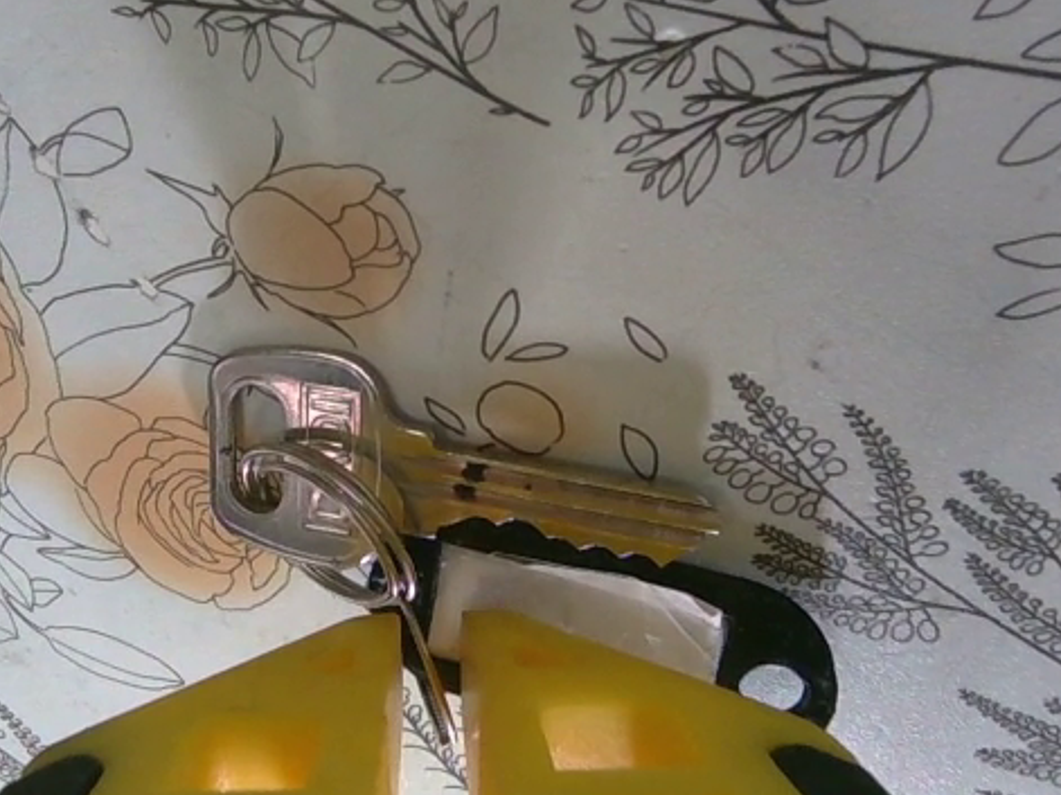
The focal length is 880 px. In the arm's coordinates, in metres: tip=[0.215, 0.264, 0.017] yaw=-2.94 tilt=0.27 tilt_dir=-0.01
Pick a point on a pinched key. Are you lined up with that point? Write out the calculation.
Pinched key: at (336, 408)
Going straight down, the gripper lands at: (441, 627)
Gap right in the image ~ -0.012 m
Gap up in the image ~ 0.025 m
Image right, in the arm's axes = (cos(yaw), sin(yaw)) = (cos(-2.94), sin(-2.94)) = (-0.980, -0.200)
Image up, in the arm's axes = (-sin(yaw), cos(yaw)) = (0.200, -0.980)
Move = gap right * image right + gap up * image up = -0.012 * (-0.980, -0.200) + 0.025 * (0.200, -0.980) = (0.017, -0.022) m
Goal = tip + move = (0.215, 0.264) + (0.017, -0.022) = (0.232, 0.242) m
Distance to move = sqrt(0.017**2 + (-0.022)**2) = 0.028 m
Lined up (within 0.02 m)? 0.028 >= 0.02, so no
